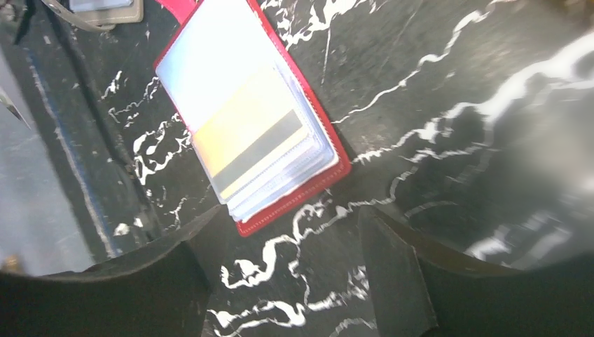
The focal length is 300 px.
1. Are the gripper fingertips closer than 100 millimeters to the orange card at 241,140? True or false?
true
